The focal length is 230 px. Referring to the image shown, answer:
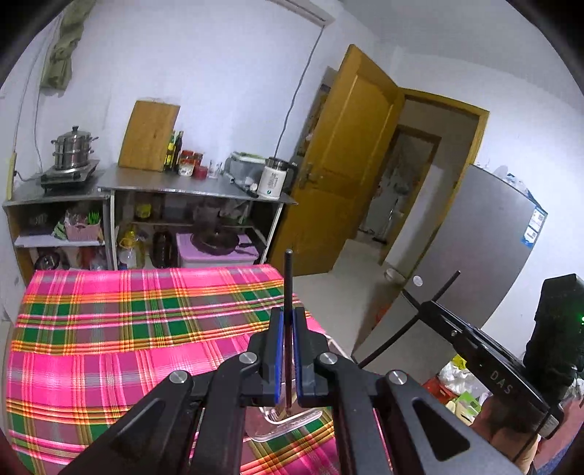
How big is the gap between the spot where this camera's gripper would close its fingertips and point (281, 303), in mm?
463

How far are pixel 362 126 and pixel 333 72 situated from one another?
0.580 meters

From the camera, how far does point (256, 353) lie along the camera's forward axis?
82 mm

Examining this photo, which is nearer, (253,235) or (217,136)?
(217,136)

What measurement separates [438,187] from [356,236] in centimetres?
158.8

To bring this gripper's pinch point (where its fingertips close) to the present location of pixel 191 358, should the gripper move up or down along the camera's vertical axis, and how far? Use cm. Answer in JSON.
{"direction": "down", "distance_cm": 15.6}

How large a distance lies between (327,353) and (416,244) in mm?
3055

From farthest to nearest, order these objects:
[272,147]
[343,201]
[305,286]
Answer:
[305,286]
[343,201]
[272,147]

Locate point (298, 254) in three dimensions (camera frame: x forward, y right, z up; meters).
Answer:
(1.886, 0.073, 0.013)

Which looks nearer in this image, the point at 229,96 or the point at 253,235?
the point at 229,96

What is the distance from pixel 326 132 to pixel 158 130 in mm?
1093

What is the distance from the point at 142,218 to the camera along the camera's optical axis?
1.224m

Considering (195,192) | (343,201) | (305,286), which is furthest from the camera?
(305,286)

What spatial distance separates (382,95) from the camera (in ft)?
4.371

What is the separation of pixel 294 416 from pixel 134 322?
0.351 m

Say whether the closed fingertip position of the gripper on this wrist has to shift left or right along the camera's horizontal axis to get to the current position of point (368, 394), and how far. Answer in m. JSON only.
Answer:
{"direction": "right", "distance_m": 0.025}

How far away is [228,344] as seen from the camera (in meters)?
0.418

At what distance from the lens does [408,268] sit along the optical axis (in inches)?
108.27

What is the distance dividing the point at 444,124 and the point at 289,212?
251.1 cm

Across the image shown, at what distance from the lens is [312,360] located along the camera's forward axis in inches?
3.08

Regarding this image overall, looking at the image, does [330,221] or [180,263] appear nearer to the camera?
[180,263]

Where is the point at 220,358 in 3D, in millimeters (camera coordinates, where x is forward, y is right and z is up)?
(384, -132, -197)

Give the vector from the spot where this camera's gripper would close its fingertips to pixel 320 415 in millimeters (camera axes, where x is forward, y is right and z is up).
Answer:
(206, 57, -261)

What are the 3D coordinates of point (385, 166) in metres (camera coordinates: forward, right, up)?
(3.121, 1.508, 1.402)

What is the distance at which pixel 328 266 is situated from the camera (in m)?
2.282

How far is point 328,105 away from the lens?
1.212 metres

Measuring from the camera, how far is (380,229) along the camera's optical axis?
3879 millimetres
